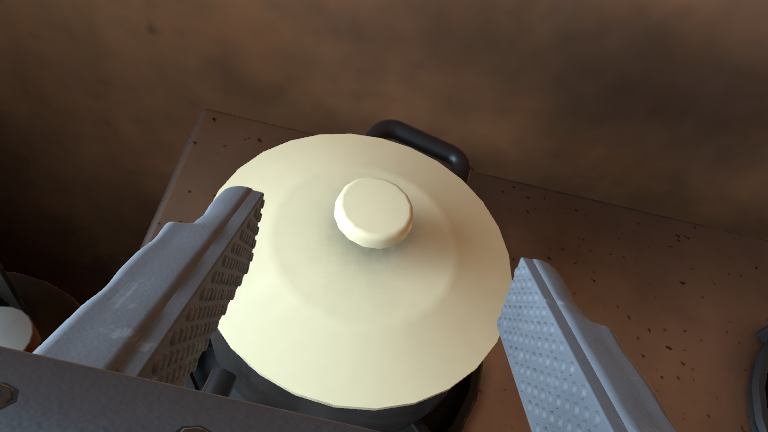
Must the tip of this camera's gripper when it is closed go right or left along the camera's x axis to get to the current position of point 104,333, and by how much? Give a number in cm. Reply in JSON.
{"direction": "left", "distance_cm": 4.3}

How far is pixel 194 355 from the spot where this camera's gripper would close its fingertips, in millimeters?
69

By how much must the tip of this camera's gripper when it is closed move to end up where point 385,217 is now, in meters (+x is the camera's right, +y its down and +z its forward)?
(0.001, -0.013, 0.118)

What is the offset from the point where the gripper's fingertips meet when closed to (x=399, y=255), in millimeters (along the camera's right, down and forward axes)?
(8, 7, 140)

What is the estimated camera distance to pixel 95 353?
0.297 ft

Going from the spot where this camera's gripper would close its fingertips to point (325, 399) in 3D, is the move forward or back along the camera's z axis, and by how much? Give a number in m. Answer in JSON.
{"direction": "forward", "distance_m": 0.105}

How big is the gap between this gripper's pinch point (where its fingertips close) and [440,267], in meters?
0.148

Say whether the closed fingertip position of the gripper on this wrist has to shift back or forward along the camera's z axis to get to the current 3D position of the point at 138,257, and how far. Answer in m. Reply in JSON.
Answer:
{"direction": "back", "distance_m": 0.064}

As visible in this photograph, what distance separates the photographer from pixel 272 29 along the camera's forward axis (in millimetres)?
552

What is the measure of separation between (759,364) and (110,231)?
2.518 ft

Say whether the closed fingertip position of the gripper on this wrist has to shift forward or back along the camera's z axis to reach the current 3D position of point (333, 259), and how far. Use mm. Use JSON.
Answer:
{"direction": "forward", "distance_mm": 131}

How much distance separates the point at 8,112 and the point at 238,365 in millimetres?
532

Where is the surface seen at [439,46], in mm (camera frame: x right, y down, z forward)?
(48, -147, 543)

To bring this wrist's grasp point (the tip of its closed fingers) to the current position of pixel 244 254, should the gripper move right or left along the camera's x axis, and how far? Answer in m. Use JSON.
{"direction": "left", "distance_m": 0.037}

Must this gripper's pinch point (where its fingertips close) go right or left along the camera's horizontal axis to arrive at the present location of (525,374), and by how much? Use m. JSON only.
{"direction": "right", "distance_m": 0.035}

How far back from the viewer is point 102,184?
2.529 feet

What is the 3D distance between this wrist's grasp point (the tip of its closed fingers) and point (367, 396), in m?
0.130

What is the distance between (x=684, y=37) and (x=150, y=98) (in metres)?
0.501

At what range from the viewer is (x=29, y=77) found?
2.094ft

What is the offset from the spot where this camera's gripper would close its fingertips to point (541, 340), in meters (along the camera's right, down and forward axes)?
(0.038, 0.017, -0.034)
